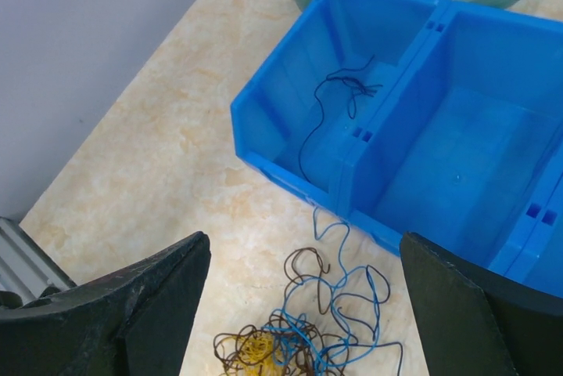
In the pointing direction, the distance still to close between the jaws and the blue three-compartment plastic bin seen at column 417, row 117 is 0.220 m.
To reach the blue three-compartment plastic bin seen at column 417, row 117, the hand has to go right.
